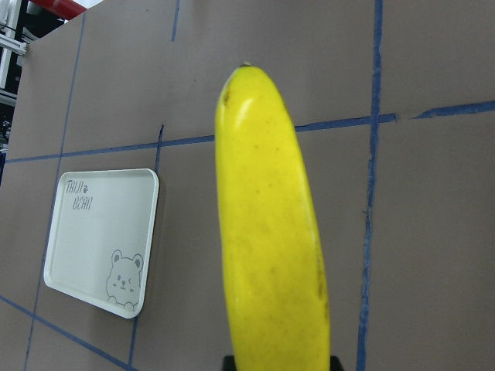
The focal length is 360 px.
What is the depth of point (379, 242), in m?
0.393
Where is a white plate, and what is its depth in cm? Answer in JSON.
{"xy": [97, 260], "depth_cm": 73.2}
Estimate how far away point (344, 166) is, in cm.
43.3
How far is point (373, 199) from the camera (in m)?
0.404
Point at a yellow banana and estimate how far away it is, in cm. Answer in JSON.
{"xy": [274, 270], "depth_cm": 11.5}
